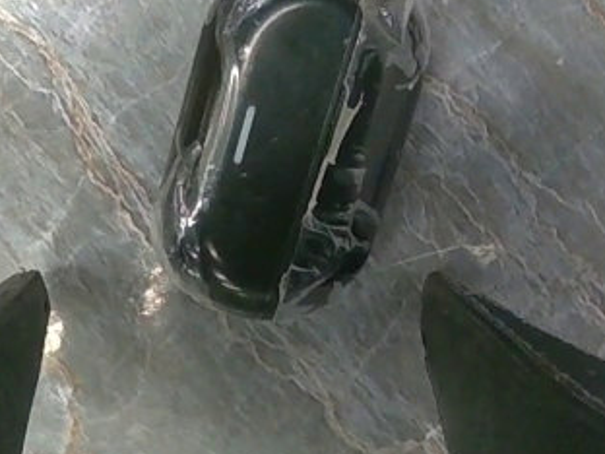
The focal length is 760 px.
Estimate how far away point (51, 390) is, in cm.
16.3
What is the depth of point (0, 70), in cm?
15.1
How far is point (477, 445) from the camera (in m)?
0.115
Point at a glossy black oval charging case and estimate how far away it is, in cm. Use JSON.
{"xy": [305, 84], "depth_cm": 12.4}
